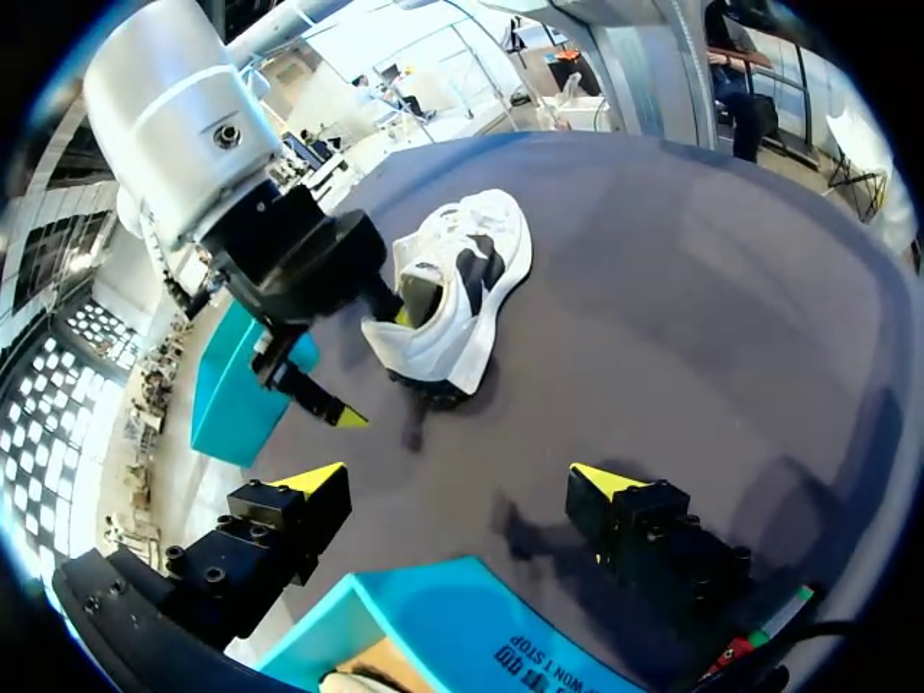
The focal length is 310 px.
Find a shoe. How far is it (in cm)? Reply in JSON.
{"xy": [467, 256], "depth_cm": 29.4}
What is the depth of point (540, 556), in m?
0.203
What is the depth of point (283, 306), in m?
0.140
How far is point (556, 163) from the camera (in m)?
0.430
